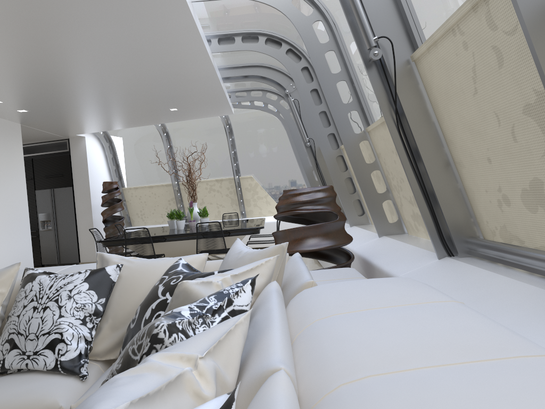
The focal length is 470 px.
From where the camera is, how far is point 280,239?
3.62 m

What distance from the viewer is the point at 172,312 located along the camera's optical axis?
1.23 m

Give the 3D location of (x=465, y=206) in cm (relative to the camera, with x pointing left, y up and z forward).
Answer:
(-113, -1, 276)

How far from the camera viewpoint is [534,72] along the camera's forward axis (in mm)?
1717

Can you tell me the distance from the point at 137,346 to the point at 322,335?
0.44m

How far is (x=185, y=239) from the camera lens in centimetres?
696

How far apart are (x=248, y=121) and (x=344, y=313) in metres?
9.59

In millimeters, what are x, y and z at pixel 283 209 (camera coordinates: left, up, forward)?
(-88, -35, 3614)

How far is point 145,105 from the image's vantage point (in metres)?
7.95

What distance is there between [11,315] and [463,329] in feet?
6.73

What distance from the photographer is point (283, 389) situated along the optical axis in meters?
0.80

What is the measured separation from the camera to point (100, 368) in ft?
7.36

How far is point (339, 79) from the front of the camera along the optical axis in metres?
4.36

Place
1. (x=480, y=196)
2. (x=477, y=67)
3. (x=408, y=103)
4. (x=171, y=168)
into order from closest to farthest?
1. (x=477, y=67)
2. (x=480, y=196)
3. (x=408, y=103)
4. (x=171, y=168)

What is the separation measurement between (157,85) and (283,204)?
13.0ft

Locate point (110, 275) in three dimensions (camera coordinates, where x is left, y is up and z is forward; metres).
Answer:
(0.80, -0.35, 2.33)

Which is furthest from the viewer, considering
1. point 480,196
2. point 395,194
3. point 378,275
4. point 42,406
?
point 395,194

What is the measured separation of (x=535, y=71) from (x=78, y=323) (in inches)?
84.9

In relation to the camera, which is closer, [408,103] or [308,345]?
[308,345]

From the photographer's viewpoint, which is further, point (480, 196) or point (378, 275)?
point (378, 275)

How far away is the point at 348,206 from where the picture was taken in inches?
233

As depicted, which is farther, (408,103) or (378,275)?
(378,275)

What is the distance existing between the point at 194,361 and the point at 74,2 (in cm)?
383
